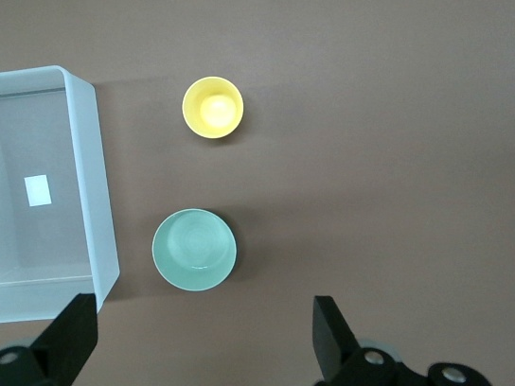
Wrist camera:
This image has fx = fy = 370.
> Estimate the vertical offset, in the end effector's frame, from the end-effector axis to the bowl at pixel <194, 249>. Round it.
10 cm down
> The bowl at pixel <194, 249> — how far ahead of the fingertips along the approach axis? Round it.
About 39 cm
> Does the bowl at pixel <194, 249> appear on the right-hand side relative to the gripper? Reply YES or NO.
NO
